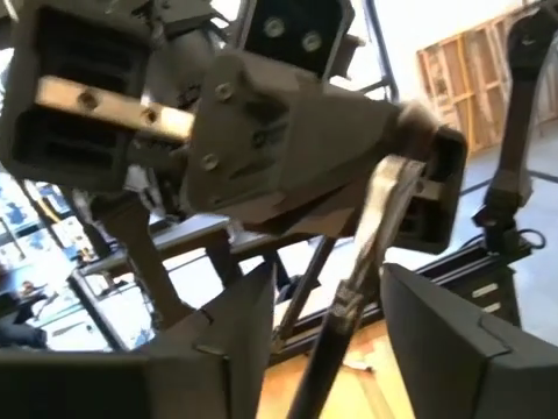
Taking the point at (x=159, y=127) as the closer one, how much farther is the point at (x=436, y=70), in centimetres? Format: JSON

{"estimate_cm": 312}

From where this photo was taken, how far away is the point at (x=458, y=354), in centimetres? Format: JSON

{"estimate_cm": 6}

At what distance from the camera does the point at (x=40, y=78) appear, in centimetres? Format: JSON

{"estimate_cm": 12}

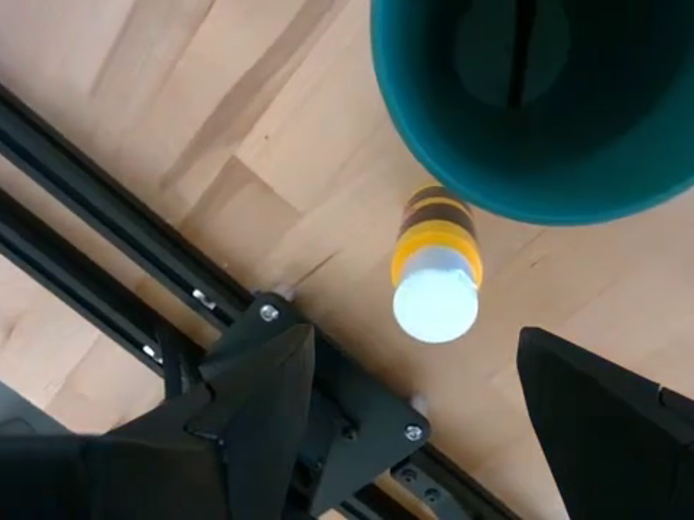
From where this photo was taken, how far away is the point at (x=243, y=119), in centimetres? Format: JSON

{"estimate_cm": 24}

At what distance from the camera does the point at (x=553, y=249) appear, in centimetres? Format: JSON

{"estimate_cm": 23}

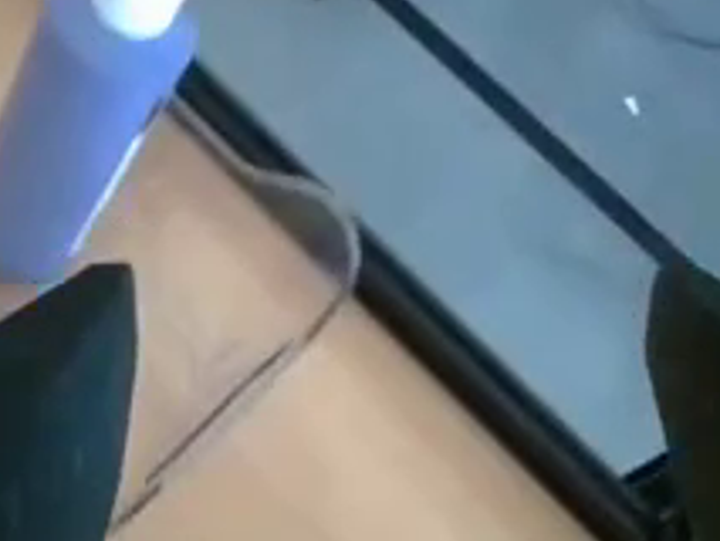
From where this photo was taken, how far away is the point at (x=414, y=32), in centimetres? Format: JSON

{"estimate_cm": 199}

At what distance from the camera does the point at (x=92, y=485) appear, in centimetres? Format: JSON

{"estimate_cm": 9}

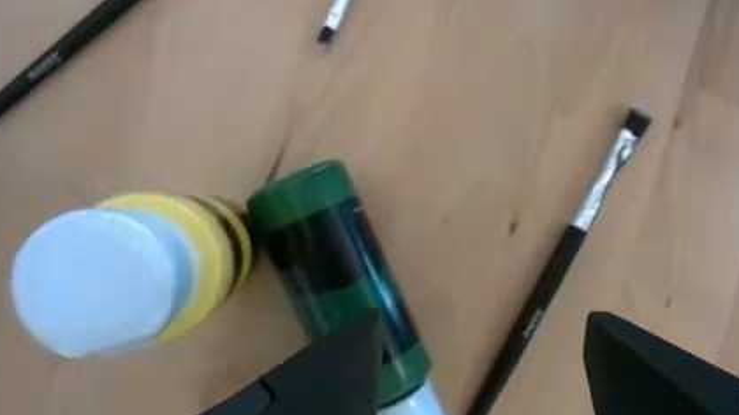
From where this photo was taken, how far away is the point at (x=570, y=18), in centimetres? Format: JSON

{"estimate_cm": 21}

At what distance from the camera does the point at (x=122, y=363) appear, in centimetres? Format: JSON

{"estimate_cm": 20}

